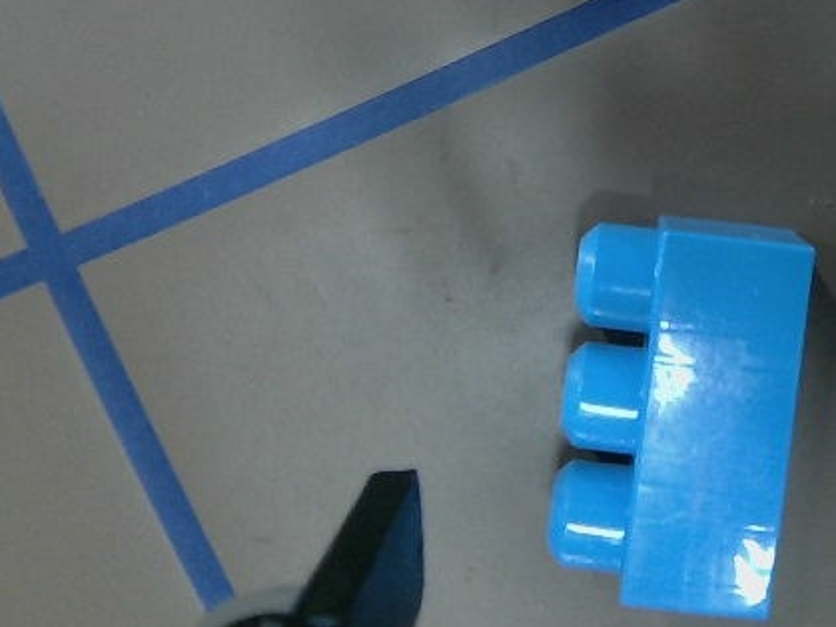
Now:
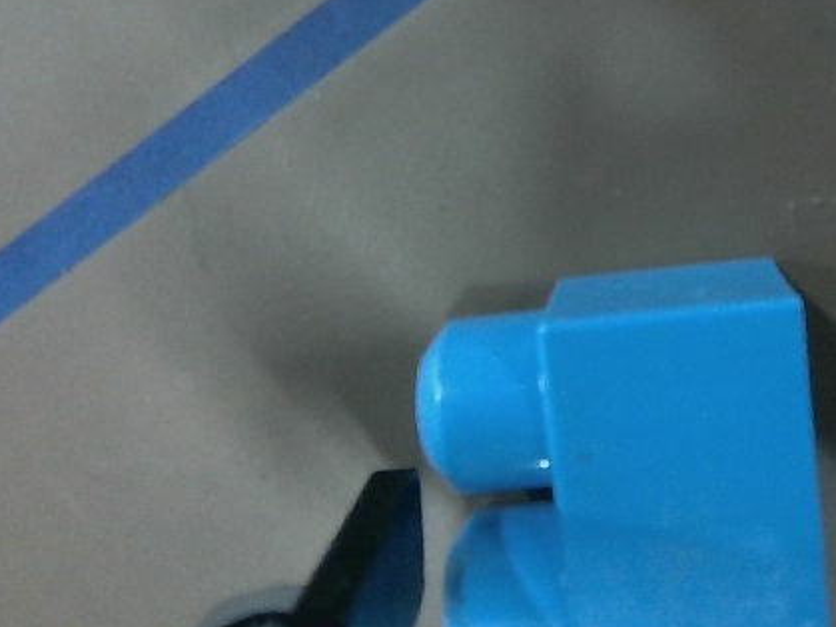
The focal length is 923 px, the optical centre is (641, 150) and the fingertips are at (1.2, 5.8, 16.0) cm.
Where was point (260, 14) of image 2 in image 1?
[516, 14]
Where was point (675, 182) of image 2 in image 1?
[744, 174]
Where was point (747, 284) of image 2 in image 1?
[782, 237]
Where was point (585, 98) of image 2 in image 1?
[700, 108]
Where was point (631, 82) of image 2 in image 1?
[729, 105]
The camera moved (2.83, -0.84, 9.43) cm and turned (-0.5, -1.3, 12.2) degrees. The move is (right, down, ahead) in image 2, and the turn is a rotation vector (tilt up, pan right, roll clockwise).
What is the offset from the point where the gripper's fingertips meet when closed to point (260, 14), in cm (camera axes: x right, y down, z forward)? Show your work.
Match in image 1: (516, 14)
Lens distortion: small
With the camera's turn undone = (516, 14) rotated by (0.5, 1.3, -12.2) degrees = (510, 33)
Parallax in x = 510 - 260 = 250 px
Pixels from centre = 510 - 641 = -131 px
Depth = (focal length × move right - pixels from centre × move ahead) / parallax = (923 × 2.83 - (-131) × 9.43) / 250 = (2612.09 - (-1235.33)) / 250 = 3847.42 / 250 = 15.4 cm
Right of the camera = (x - centre x) × depth / focal length = (260 - 641) × 15.4 / 923 = -6.4 cm
Down from the camera = (y - centre y) × depth / focal length = (14 - 150) × 15.4 / 923 = -2.3 cm
Offset = (right, down, depth) - fingertips = (-6.4, -2.3, 15.4) - (1.2, 5.8, 16.0) = (-7.6, -8.1, -0.6) cm
Between the fingers? no
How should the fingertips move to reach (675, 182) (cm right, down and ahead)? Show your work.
Match in image 1: (744, 174)
Lens distortion: small
With the camera's turn undone = (744, 174) rotated by (0.5, 1.3, -12.2) degrees = (767, 141)
Parallax in x = 767 - 675 = 92 px
Pixels from centre = 767 - 641 = 126 px
Depth = (focal length × move right - pixels from centre × move ahead) / parallax = (923 × 2.83 - 126 × 9.43) / 92 = (2612.09 - 1188.18) / 92 = 1423.91 / 92 = 15.5 cm
Right of the camera = (x - centre x) × depth / focal length = (675 - 641) × 15.5 / 923 = 0.6 cm
Down from the camera = (y - centre y) × depth / focal length = (182 - 150) × 15.5 / 923 = 0.5 cm
Offset = (right, down, depth) - fingertips = (0.6, 0.5, 15.5) - (1.2, 5.8, 16.0) = (-0.6, -5.3, -0.5) cm
Between the fingers? no
